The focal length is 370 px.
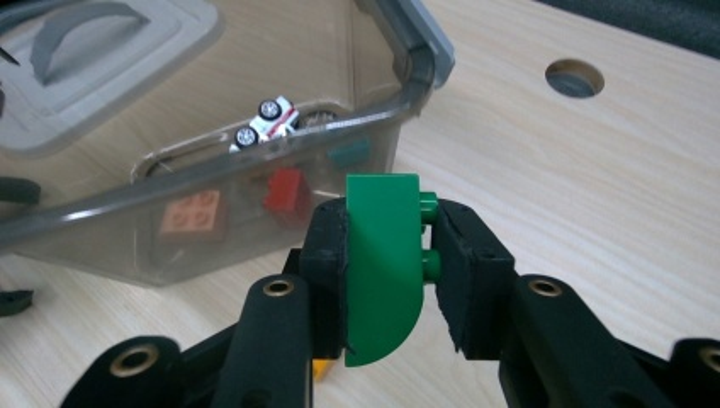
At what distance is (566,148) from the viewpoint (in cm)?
29.5

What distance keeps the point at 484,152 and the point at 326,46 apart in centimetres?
19.1

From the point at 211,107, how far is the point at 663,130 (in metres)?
0.387

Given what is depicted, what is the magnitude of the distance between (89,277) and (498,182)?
316 mm

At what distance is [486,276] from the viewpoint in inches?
2.78

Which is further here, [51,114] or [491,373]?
[51,114]

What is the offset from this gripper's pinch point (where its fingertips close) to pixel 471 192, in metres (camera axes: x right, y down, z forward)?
(0.077, -0.015, 0.170)

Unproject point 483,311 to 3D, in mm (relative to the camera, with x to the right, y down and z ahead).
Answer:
(24, 21, 73)

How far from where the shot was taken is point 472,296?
0.072 m

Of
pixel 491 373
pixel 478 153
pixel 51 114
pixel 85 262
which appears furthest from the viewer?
pixel 51 114

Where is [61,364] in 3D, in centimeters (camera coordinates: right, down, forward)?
(-19.7, 10.7, 24.3)

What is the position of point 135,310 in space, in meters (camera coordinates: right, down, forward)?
(-0.157, 0.075, 0.257)

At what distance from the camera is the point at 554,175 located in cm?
28.4

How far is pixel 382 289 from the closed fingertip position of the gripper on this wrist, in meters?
0.026

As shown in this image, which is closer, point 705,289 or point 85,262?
point 85,262

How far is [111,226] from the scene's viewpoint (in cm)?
16.5

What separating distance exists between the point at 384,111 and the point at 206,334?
191 mm

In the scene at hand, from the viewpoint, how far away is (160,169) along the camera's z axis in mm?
310

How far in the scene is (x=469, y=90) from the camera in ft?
1.086

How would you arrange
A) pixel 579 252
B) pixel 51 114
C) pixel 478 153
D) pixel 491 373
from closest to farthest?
1. pixel 491 373
2. pixel 579 252
3. pixel 478 153
4. pixel 51 114

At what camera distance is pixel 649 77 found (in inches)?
12.80

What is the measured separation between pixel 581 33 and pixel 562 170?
0.552ft

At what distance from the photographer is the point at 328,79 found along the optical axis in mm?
348

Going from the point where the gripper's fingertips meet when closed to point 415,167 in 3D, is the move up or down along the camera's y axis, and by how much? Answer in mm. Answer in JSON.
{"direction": "up", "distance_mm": 35}

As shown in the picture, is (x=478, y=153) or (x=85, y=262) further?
(x=478, y=153)

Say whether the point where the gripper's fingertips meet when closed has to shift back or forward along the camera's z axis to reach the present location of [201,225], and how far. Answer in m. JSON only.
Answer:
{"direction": "forward", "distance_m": 0.082}

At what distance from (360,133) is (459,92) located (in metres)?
0.207
